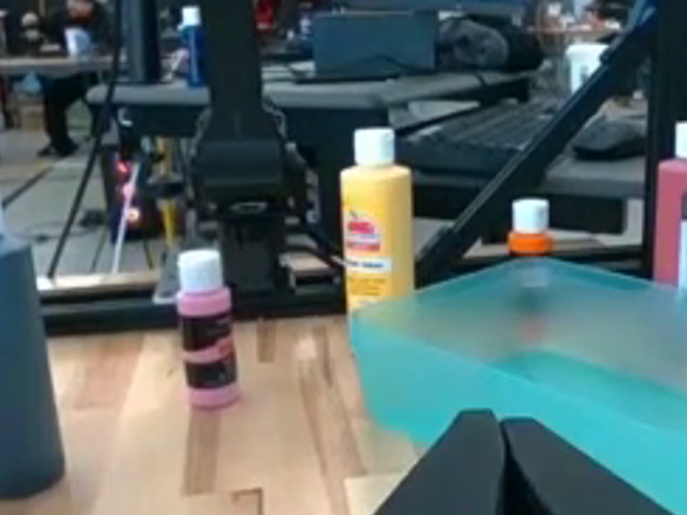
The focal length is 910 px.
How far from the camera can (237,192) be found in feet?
2.382

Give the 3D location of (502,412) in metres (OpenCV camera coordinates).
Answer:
(0.081, 0.079, 0.456)

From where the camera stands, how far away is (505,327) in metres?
0.631

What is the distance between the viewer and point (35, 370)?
19.81 inches

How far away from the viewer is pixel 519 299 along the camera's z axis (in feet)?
2.090

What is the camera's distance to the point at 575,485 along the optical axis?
0.272ft

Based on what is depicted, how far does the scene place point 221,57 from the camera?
676 mm

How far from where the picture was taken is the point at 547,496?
0.267 feet

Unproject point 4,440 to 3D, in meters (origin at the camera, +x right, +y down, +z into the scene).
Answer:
(-0.181, 0.099, 0.501)

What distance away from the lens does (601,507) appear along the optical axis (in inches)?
3.04

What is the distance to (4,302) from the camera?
1.585ft
